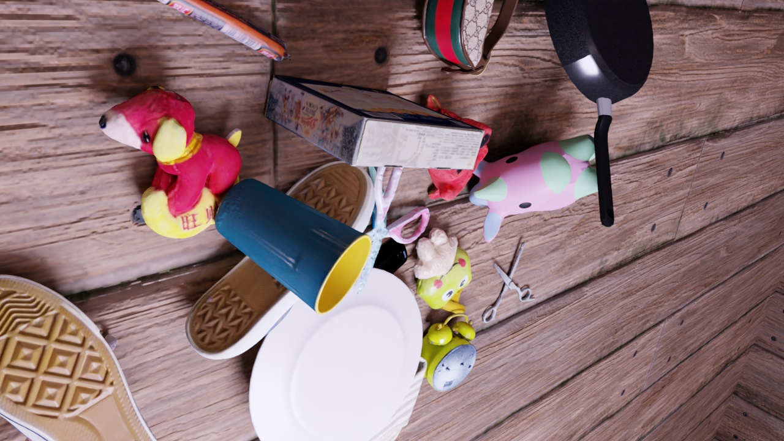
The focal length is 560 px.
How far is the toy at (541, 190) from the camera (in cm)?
75.0
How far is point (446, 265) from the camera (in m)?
0.717
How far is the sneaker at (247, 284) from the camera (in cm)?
56.2
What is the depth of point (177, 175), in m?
0.428
